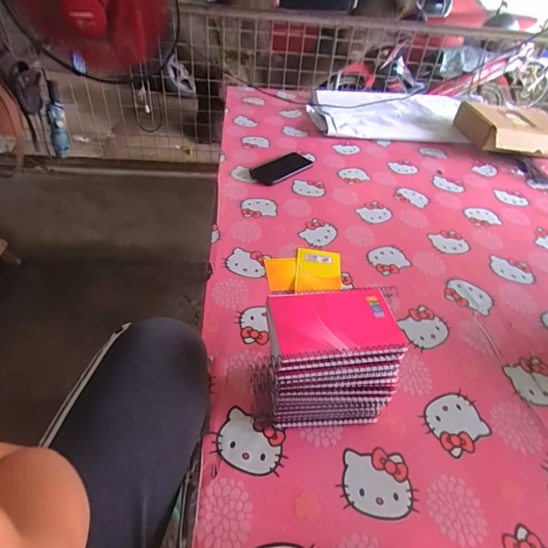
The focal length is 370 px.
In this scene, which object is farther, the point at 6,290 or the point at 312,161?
the point at 6,290

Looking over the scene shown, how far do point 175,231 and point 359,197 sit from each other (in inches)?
42.21

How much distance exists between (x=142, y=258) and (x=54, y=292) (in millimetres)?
463

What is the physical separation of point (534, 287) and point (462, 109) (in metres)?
0.74

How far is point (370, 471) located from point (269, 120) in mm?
1007

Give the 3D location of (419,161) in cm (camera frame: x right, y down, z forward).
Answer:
(40.2, -31.1, 103.6)

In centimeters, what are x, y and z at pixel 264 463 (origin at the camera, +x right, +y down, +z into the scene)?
(-1.1, 22.1, 43.5)

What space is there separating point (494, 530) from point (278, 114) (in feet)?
3.76

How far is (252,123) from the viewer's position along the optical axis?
111.9 centimetres

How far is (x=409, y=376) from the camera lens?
537 millimetres

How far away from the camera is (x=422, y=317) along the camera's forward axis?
2.040 feet

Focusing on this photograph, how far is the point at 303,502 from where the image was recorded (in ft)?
1.35

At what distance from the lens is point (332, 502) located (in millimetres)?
415

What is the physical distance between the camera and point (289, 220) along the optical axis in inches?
30.96

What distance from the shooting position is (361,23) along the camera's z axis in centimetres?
127.9

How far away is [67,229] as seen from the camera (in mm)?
1690

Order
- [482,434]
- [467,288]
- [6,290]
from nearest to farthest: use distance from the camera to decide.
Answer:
[482,434] → [467,288] → [6,290]

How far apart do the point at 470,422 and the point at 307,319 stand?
289mm

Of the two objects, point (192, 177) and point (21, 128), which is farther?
point (192, 177)

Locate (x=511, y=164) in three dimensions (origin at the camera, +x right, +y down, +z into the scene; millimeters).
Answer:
(672, -309, 1057)

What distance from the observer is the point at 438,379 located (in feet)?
1.77

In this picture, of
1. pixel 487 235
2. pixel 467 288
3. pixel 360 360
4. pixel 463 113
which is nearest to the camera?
pixel 360 360
